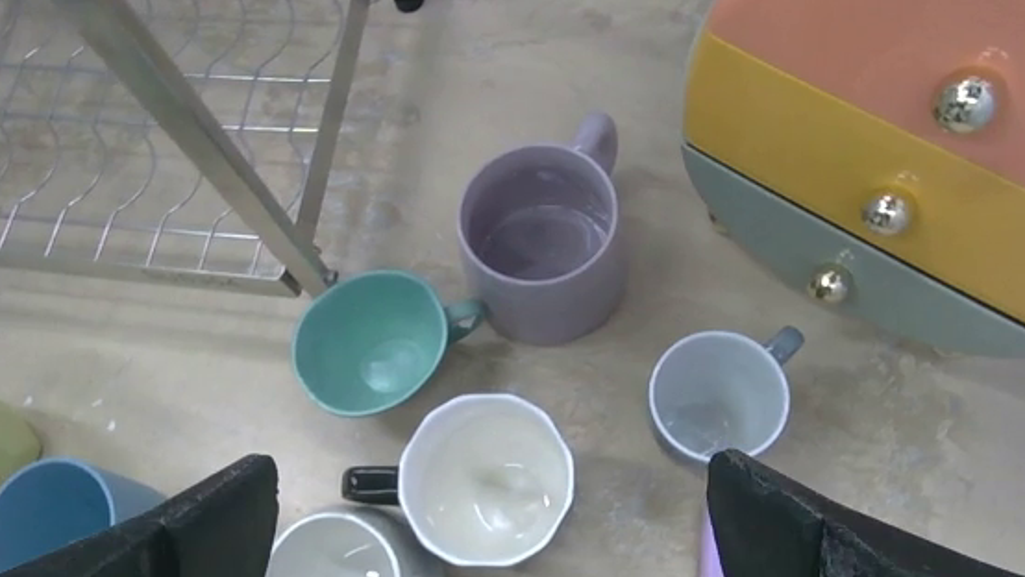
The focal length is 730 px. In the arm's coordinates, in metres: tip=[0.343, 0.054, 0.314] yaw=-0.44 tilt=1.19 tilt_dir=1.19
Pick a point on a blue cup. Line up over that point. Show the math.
Blue cup: at (58, 502)
Spot straight below the gripper: (570, 557)
Offset right in the picture ≈ -0.291 m
Offset up in the picture ≈ 0.028 m
Picture right, in the arm's axes = (cos(yaw), sin(yaw)) = (cos(-0.44), sin(-0.44)) = (0.905, -0.426)
Picture up, in the arm's axes = (-sin(yaw), cos(yaw)) = (0.426, 0.905)
Move = offset right × picture right + offset up × picture up = -0.291 × (0.905, -0.426) + 0.028 × (0.426, 0.905) = (-0.251, 0.149) m
Target = tip + move = (0.343, 0.054) + (-0.251, 0.149) = (0.092, 0.203) m
Length of the move = √((-0.251)² + 0.149²) = 0.292 m
Lined up before moving (within 0.02 m)? 0.292 ≥ 0.02, so no
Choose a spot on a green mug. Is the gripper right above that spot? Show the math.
Green mug: at (374, 339)
Spot straight below the gripper: (570, 557)
Offset right in the picture ≈ -0.123 m
Offset up in the picture ≈ 0.139 m
Picture right, in the arm's axes = (cos(yaw), sin(yaw)) = (cos(-0.44), sin(-0.44)) = (0.905, -0.426)
Picture up, in the arm's axes = (-sin(yaw), cos(yaw)) = (0.426, 0.905)
Move = offset right × picture right + offset up × picture up = -0.123 × (0.905, -0.426) + 0.139 × (0.426, 0.905) = (-0.052, 0.178) m
Target = tip + move = (0.343, 0.054) + (-0.052, 0.178) = (0.291, 0.232) m
Length of the move = √((-0.052)² + 0.178²) = 0.185 m
Lined up (within 0.02 m)? 0.185 ≥ 0.02, so no
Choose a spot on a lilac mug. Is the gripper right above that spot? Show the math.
Lilac mug: at (543, 246)
Spot straight below the gripper: (570, 557)
Offset right in the picture ≈ -0.011 m
Offset up in the picture ≈ 0.200 m
Picture right, in the arm's axes = (cos(yaw), sin(yaw)) = (cos(-0.44), sin(-0.44)) = (0.905, -0.426)
Picture up, in the arm's axes = (-sin(yaw), cos(yaw)) = (0.426, 0.905)
Move = offset right × picture right + offset up × picture up = -0.011 × (0.905, -0.426) + 0.200 × (0.426, 0.905) = (0.075, 0.186) m
Target = tip + move = (0.343, 0.054) + (0.075, 0.186) = (0.418, 0.240) m
Length of the move = √(0.075² + 0.186²) = 0.201 m
Lined up (within 0.02 m)? 0.201 ≥ 0.02, so no
